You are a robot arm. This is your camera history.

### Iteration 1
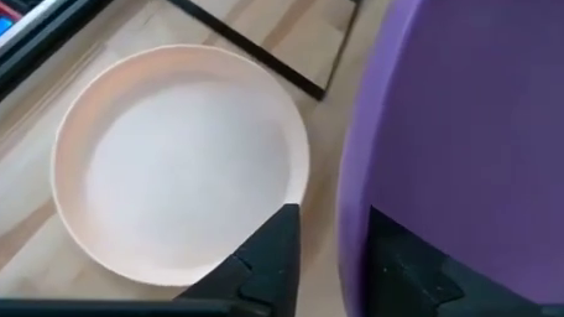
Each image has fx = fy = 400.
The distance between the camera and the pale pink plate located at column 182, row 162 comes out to 31.7 cm.

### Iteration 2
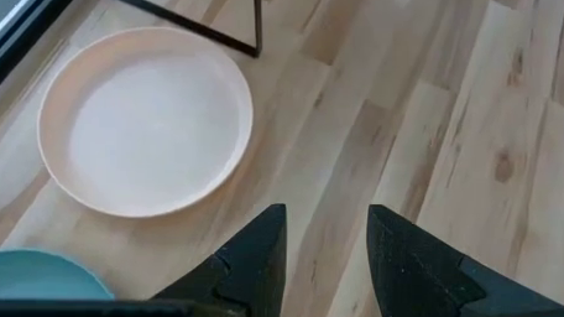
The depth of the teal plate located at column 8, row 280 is 32.4 cm.
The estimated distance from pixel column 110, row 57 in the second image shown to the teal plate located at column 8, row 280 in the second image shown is 21.3 cm.
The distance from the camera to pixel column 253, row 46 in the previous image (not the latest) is 35.7 cm.
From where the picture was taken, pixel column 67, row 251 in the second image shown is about 33.8 cm away.
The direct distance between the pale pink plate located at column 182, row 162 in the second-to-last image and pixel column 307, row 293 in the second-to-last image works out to 13.8 cm.
